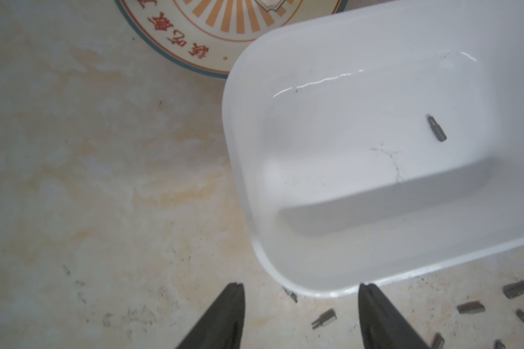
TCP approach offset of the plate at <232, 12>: 15.8 cm
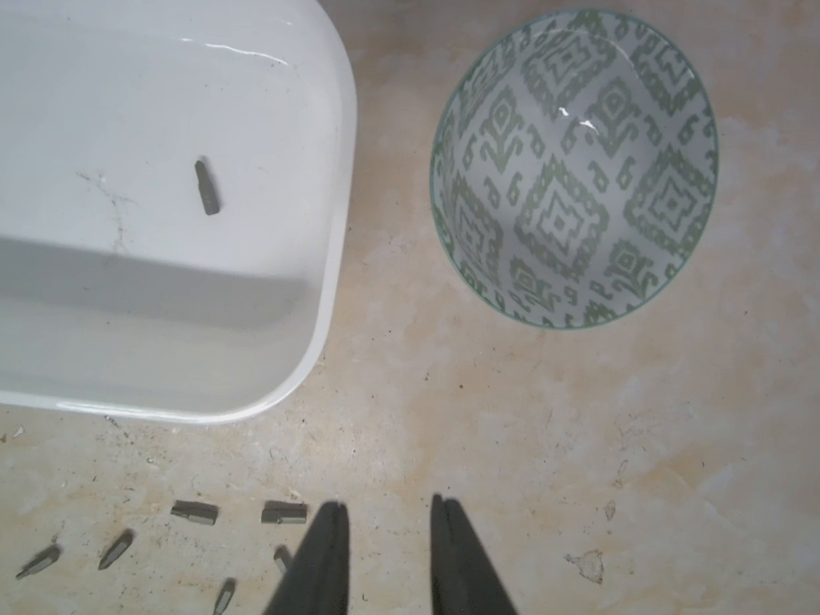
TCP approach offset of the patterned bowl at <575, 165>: 15.8 cm
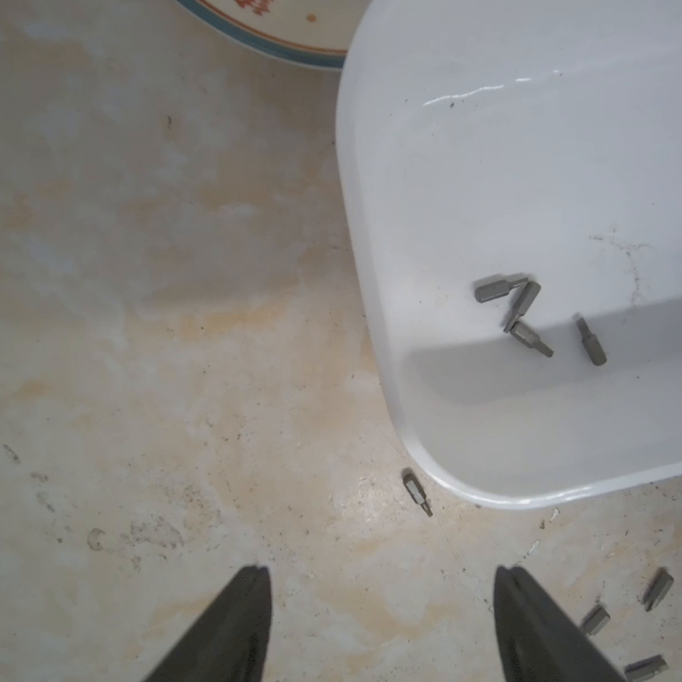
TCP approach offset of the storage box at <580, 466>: 4.9 cm
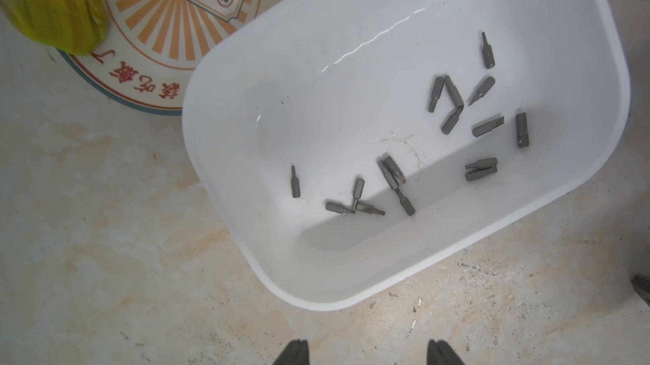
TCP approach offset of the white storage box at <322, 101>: 15.0 cm
